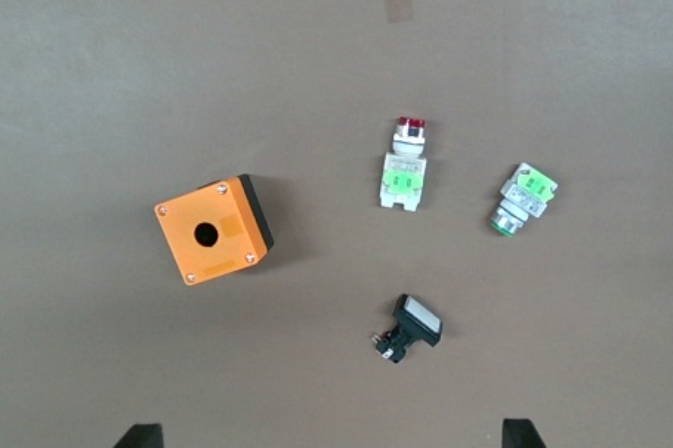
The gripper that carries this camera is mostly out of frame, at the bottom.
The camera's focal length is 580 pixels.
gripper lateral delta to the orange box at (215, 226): 5.0 inches to the left
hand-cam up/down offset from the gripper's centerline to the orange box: 1.0 inches up
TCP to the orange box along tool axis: 13.2 inches
